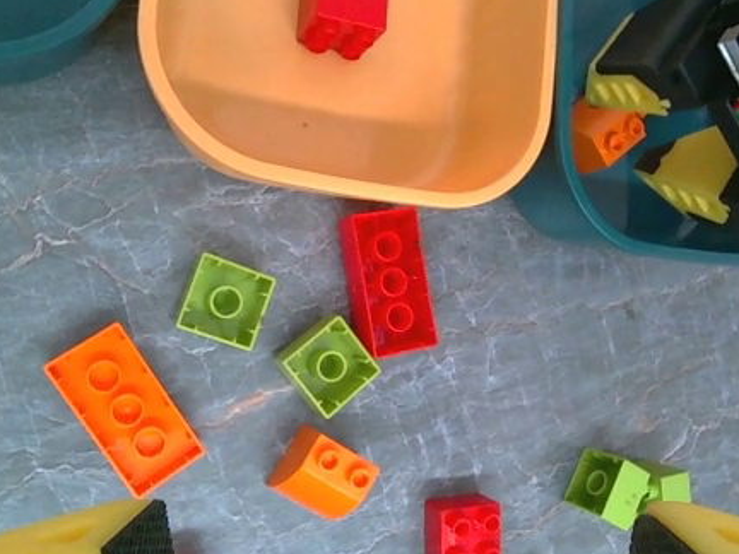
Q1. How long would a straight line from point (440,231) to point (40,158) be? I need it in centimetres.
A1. 17.9 centimetres

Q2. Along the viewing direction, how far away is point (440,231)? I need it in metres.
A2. 0.333 metres

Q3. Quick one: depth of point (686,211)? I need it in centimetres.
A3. 31.0 centimetres

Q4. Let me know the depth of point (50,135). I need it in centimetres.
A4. 27.2 centimetres

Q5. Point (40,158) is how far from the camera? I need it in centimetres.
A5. 27.1 centimetres

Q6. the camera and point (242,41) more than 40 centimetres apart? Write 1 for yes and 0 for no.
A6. 0

